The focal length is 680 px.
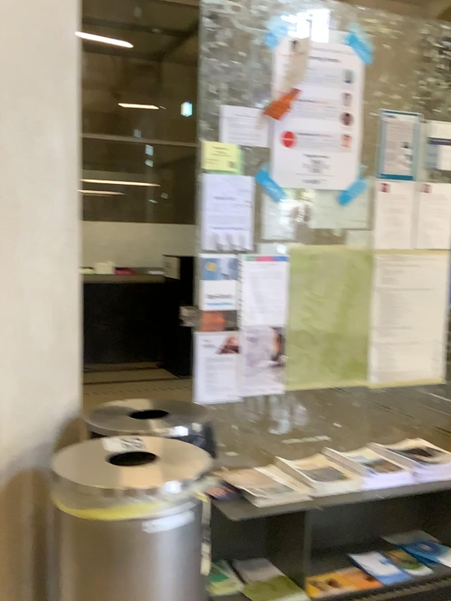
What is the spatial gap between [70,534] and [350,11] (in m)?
2.37

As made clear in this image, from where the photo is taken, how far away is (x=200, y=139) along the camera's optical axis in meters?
2.68

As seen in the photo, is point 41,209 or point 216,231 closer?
point 41,209

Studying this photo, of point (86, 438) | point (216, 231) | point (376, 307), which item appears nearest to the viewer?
point (86, 438)

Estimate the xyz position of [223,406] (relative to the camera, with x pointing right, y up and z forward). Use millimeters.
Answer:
(-10, -445, 2815)

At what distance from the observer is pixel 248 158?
108 inches

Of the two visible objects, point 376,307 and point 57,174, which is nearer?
point 57,174

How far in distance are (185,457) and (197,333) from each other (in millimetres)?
1168

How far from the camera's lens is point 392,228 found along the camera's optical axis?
9.98 ft

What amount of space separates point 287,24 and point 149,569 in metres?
2.18

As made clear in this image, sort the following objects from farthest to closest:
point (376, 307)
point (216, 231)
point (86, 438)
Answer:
point (376, 307)
point (216, 231)
point (86, 438)

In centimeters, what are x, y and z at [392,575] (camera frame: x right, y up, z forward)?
(69, -114, 276)

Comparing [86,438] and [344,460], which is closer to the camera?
[86,438]

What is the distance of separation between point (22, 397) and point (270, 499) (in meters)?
1.23

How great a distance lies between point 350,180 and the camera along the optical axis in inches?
116

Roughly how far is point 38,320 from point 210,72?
4.51ft

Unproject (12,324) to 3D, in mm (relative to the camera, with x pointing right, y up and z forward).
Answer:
(-504, -56, 1600)

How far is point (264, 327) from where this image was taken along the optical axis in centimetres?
284

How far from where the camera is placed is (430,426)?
330 centimetres

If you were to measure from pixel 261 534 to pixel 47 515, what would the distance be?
136 cm

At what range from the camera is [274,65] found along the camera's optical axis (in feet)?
9.02

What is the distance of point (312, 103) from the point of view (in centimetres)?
280

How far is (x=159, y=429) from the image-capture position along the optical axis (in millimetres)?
1812
